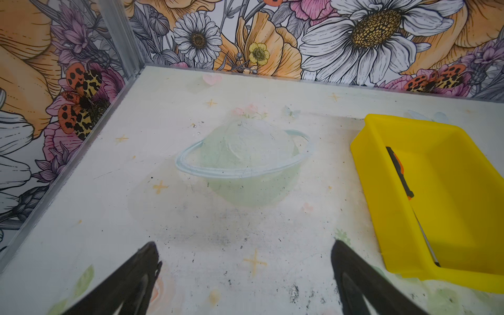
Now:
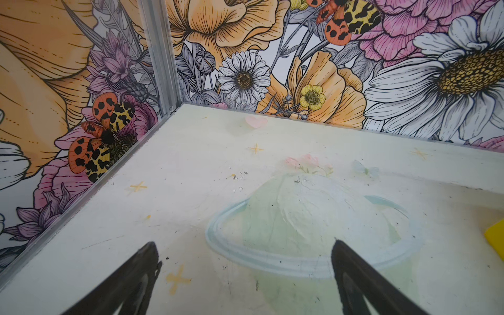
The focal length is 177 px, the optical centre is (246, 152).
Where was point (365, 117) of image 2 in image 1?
[302, 69]
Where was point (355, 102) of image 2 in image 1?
[293, 56]
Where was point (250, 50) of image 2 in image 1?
[199, 11]
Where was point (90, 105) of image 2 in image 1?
[63, 76]
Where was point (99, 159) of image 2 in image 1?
[83, 121]
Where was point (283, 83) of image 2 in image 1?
[233, 41]
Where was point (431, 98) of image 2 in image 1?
[348, 50]
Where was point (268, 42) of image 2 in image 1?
[214, 4]
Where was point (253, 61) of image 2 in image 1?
[203, 22]
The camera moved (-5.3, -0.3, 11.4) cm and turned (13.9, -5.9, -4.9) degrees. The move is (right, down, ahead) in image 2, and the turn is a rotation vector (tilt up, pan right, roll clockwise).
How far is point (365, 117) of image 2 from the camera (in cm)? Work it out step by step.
In image 1: (302, 69)
Lens distortion: small, but non-square pixels can throw off triangulation
Estimated depth ~ 42.5 cm
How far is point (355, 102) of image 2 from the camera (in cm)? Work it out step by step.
In image 1: (293, 56)
Lens distortion: small, but non-square pixels can throw off triangulation
Estimated depth ~ 40.9 cm
